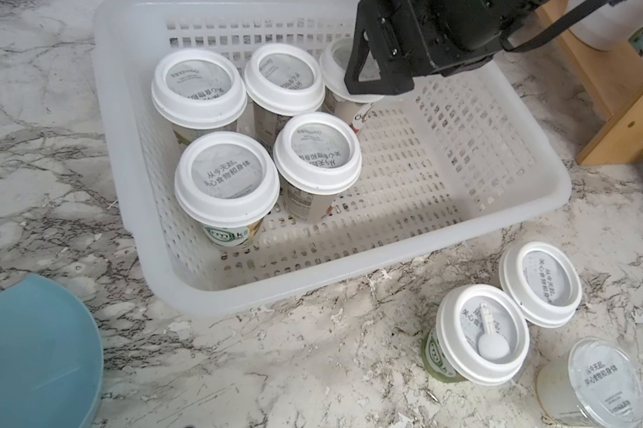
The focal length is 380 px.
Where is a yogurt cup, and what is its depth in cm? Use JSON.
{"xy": [225, 173], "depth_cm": 26.2}
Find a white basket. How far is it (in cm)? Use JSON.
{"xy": [465, 171], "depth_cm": 40.9}
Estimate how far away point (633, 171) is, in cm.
56.5
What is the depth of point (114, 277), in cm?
29.3
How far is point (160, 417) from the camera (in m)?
0.261
